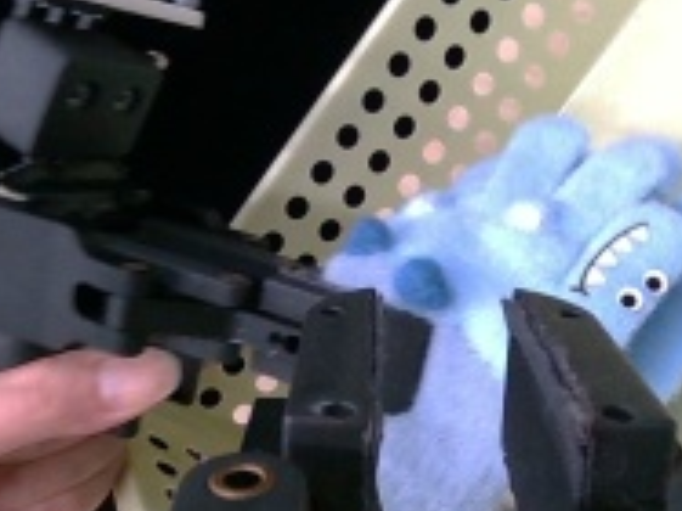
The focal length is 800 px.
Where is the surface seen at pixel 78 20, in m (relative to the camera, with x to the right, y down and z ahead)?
(-0.067, -0.060, 0.208)

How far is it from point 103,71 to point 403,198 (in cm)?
12.3

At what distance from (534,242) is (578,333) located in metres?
0.099

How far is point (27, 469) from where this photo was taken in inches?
8.74

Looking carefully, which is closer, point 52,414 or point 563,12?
point 52,414

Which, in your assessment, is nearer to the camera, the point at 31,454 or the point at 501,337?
the point at 501,337

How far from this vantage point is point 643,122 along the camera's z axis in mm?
275

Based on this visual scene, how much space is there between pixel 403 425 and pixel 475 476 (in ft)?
0.070

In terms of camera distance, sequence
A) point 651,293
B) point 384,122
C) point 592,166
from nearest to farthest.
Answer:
point 651,293
point 592,166
point 384,122

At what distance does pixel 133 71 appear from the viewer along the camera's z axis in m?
0.218

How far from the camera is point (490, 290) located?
0.606ft

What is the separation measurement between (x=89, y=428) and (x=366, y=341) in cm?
13.1

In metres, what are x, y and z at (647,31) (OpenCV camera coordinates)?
(0.114, -0.083, 0.294)

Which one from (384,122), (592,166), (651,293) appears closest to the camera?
(651,293)

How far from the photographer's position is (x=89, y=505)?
23.8cm

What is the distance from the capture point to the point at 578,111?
0.987ft

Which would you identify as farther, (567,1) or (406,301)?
(567,1)

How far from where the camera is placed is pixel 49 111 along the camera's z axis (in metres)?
0.200

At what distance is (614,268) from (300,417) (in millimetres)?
125

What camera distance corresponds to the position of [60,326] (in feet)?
0.604

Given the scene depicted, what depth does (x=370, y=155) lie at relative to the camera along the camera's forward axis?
28.3 cm

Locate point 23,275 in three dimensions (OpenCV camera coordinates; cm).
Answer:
(-7.4, 0.5, 18.6)

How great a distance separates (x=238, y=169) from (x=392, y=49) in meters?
0.584
